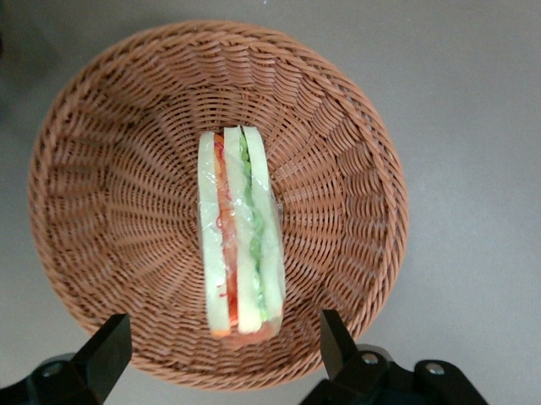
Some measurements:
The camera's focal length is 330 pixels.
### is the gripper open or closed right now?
open

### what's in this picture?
a wrapped sandwich sits in a round brown woven basket on a plain grey surface, with two black gripper fingers at the bottom edge.

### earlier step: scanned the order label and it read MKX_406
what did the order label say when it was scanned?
MKX_406

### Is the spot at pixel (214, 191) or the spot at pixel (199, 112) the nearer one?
The spot at pixel (214, 191)

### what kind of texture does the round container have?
woven, like wicker

